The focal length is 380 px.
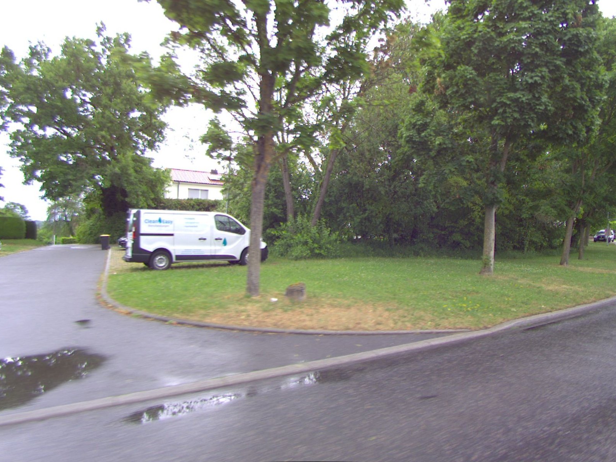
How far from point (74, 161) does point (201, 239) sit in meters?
27.7

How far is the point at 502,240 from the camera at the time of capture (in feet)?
78.2

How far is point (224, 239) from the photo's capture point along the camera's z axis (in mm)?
13513

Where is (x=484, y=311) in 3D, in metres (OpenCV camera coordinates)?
(3.23, 1.42, 6.88)

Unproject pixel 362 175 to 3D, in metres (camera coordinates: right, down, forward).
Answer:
(2.30, -2.25, 15.93)

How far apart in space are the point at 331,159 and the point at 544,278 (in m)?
8.76

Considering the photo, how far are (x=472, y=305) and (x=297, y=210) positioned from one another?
459 inches

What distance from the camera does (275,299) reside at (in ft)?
23.3

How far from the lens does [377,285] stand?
351 inches

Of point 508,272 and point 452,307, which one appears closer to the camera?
point 452,307

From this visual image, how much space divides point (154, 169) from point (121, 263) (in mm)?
21040

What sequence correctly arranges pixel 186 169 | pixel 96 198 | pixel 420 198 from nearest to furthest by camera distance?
pixel 420 198 → pixel 96 198 → pixel 186 169

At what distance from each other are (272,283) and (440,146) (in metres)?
6.16

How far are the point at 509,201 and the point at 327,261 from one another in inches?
576

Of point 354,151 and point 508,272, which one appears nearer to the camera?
point 508,272

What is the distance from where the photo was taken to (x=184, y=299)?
283 inches

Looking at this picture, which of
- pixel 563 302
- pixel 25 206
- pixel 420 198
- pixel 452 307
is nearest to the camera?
pixel 452 307

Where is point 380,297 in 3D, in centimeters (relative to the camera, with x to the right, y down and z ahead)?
(148, 131, 772)

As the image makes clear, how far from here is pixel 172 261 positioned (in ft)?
46.6

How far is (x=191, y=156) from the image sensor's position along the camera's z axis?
16.8m

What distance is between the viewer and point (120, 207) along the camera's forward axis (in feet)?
124

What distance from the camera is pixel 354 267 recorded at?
11.6m
